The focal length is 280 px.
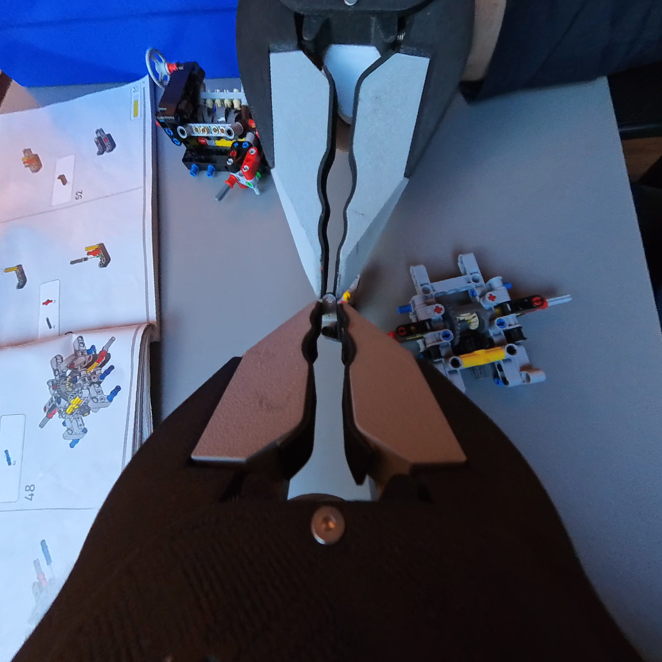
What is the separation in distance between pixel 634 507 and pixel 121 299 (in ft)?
1.17

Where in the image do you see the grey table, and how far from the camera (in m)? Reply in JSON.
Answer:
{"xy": [232, 250], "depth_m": 0.221}

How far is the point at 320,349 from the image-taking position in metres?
0.19

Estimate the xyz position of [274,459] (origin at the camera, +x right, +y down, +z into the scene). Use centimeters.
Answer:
(-1.3, 3.1, 6.7)

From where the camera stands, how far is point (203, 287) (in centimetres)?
21.6

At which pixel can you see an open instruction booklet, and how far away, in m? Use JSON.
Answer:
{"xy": [71, 250], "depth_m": 0.232}

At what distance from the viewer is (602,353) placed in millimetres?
172

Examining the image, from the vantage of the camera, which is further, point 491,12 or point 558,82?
point 558,82

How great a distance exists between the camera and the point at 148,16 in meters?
0.22

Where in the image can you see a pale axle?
(349, 291)

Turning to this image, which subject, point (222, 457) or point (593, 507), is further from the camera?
point (593, 507)

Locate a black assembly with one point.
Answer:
(211, 139)

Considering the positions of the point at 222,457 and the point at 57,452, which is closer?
the point at 222,457

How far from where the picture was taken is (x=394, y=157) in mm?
117

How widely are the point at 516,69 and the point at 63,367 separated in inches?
15.30

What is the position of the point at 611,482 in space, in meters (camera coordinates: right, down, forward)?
(0.157, 0.085, 0.155)

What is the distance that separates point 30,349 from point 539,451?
339mm

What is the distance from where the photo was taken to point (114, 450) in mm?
179

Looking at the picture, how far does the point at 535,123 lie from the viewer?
216 mm

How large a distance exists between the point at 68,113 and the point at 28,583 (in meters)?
0.39

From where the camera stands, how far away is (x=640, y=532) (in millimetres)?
148
